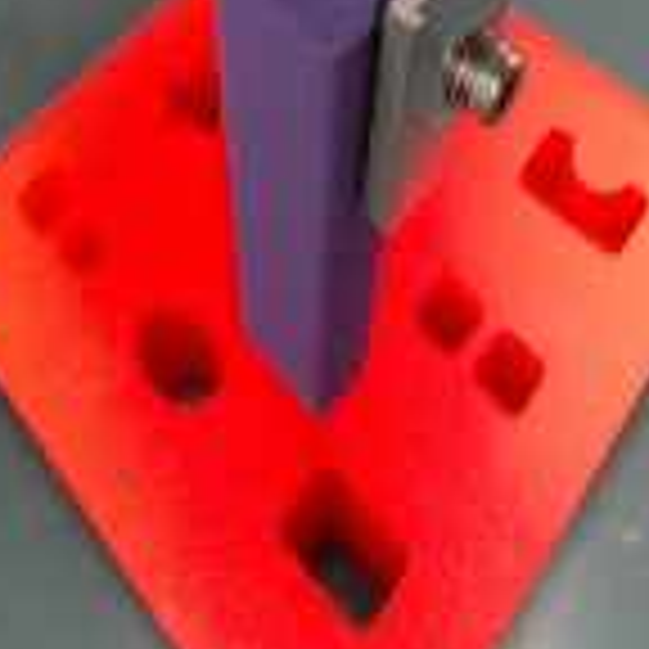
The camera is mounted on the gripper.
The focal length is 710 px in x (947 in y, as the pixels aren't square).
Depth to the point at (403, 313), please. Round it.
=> 25 cm
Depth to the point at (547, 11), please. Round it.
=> 38 cm
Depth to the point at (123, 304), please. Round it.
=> 25 cm
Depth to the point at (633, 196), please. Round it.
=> 27 cm
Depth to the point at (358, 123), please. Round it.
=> 12 cm
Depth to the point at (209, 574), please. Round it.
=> 21 cm
